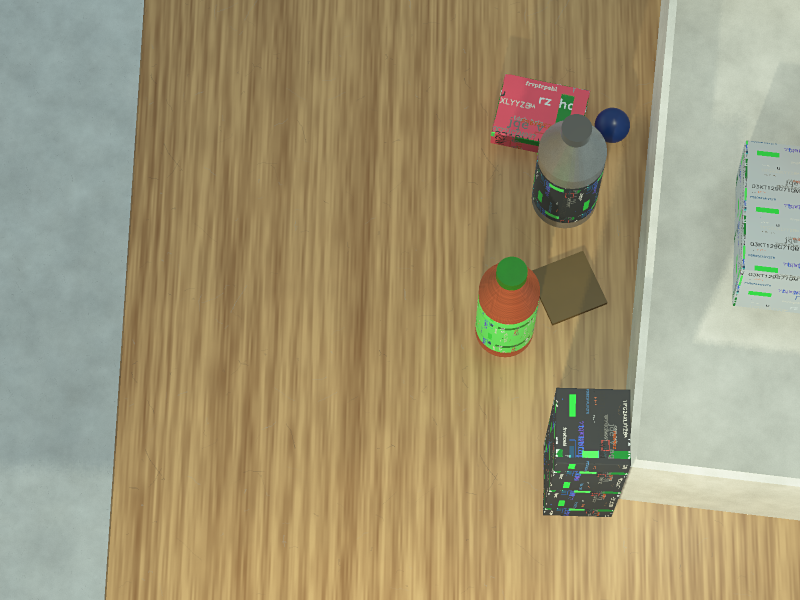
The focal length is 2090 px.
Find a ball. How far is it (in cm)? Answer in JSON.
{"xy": [612, 124], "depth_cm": 219.7}
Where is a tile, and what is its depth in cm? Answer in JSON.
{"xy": [569, 288], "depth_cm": 216.7}
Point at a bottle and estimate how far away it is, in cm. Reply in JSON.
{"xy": [568, 172], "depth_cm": 207.3}
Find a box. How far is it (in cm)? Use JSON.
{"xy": [533, 110], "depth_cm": 221.1}
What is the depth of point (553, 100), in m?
2.215
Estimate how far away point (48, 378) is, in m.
3.038
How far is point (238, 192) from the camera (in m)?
2.211
